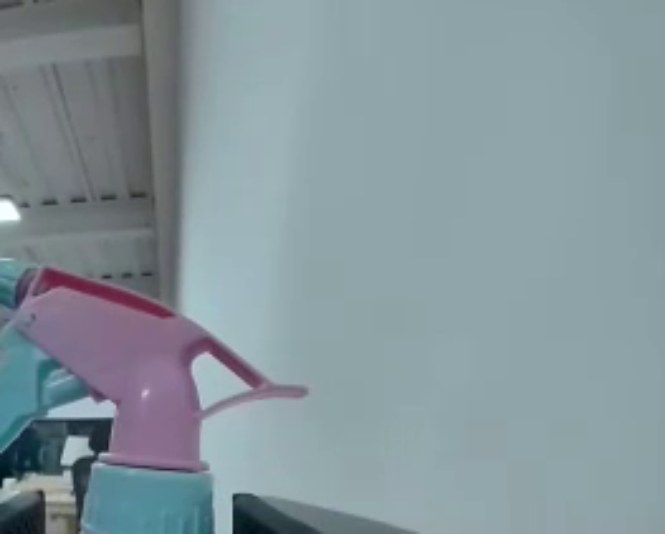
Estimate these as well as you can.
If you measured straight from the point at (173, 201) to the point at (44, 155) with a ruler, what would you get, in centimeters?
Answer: ~130.7 cm
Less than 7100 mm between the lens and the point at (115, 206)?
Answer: yep
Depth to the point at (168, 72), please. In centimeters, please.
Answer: ~195.8 cm
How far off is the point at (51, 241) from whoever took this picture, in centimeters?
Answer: ~327.0 cm
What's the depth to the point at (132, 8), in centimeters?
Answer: ~178.8 cm
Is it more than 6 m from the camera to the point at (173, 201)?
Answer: nope
